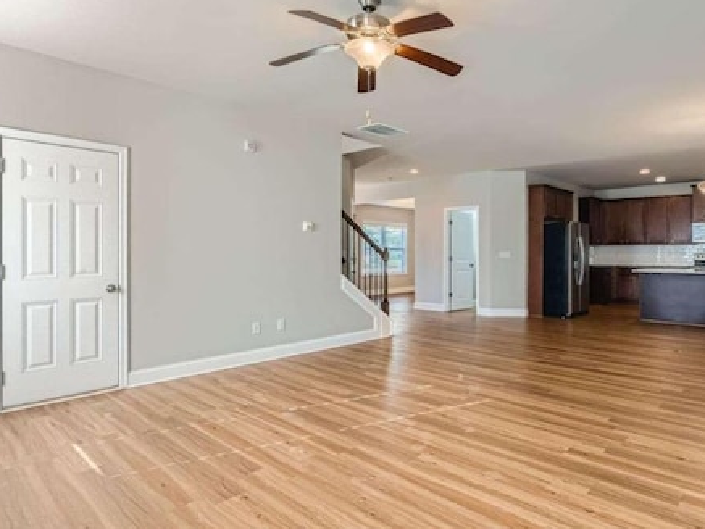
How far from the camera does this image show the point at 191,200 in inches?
191

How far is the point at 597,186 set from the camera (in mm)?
10385

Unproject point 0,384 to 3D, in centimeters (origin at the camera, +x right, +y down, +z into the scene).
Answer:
(-262, 90, 391)

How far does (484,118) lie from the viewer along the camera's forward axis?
5.32 metres

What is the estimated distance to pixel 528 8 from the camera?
9.43 feet

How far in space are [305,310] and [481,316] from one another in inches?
161

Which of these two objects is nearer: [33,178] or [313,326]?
[33,178]

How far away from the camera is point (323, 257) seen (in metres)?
5.94

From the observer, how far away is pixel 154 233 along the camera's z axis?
15.2 ft

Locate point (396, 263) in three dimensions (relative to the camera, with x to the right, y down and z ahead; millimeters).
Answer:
(1316, -26, 13699)

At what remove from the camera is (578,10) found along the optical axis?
286cm

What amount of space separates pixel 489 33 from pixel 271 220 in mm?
3108

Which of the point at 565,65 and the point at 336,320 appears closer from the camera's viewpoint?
the point at 565,65

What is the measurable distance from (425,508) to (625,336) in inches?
214

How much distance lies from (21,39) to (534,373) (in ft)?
16.7

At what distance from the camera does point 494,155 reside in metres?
7.31

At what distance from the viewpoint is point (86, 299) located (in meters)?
4.30

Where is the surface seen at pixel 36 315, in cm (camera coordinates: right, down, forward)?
(-247, 40, 407)

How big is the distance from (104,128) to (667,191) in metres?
10.7

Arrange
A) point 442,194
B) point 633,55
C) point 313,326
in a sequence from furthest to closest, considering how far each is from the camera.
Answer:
1. point 442,194
2. point 313,326
3. point 633,55

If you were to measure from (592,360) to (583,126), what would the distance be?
9.20ft

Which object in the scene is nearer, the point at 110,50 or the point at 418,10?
the point at 418,10

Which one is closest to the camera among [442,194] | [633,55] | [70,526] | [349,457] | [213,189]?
[70,526]
